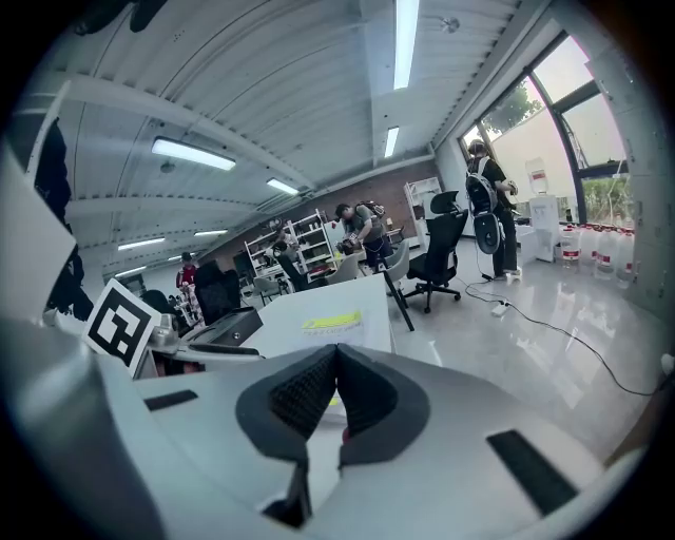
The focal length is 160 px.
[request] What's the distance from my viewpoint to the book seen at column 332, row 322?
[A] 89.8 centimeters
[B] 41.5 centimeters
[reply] B
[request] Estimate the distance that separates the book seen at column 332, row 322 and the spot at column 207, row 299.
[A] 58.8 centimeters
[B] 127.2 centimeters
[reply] B
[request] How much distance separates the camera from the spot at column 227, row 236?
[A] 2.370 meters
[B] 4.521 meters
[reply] B
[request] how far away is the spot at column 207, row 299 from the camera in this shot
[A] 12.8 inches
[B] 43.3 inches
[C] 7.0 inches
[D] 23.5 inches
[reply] B
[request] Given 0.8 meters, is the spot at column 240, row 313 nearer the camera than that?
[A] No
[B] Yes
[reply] B
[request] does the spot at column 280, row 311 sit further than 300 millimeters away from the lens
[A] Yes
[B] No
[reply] A
